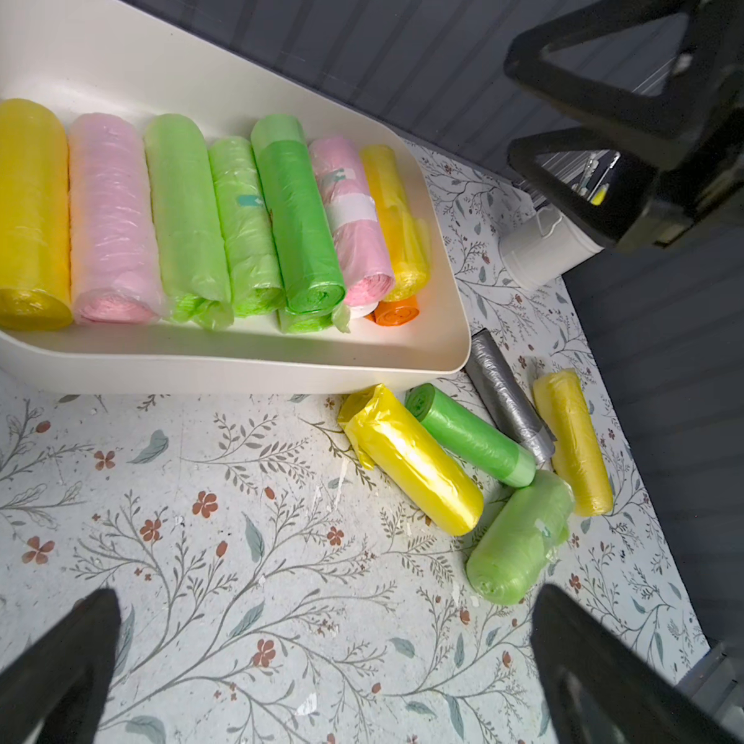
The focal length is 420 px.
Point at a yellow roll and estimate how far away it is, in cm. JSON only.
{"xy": [391, 440], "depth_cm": 33.0}
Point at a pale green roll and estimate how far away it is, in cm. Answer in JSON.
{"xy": [196, 283], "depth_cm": 27.5}
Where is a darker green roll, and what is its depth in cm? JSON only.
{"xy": [465, 435], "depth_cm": 39.2}
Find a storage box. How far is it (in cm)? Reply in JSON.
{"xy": [77, 55], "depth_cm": 30.8}
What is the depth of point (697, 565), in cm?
59.2
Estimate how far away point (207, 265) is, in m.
0.282
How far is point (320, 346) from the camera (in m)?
0.376
